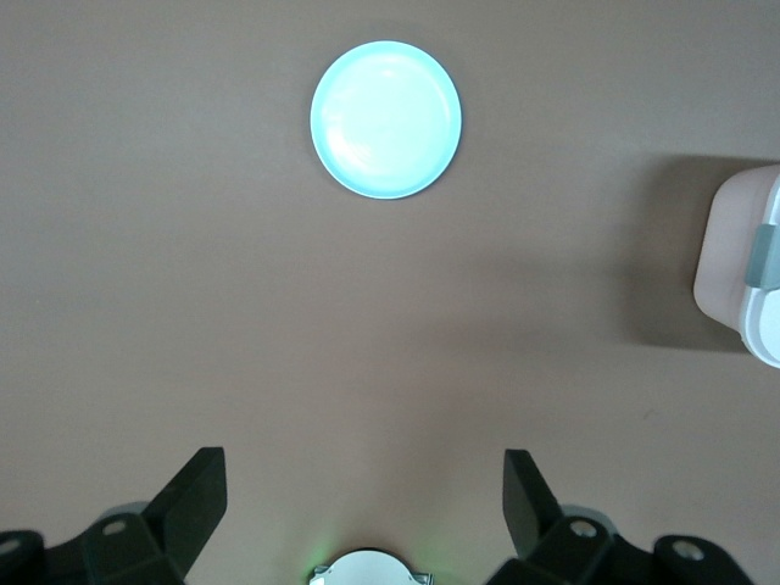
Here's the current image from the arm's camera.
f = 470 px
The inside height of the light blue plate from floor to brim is 0.4 in.
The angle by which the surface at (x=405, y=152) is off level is 2°.
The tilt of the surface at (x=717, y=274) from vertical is 7°.
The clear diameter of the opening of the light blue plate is 6.7 in.
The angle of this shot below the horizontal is 78°.
